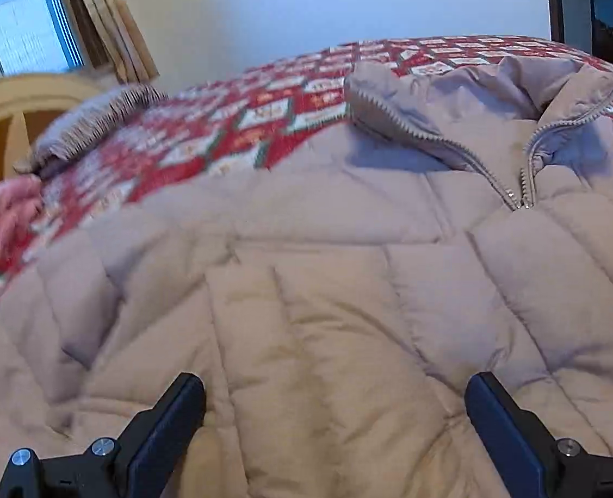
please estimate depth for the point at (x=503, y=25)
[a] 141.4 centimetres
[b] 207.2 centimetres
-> [a]
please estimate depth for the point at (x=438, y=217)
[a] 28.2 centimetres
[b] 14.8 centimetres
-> [b]
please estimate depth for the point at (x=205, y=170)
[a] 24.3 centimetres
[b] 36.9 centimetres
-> [b]
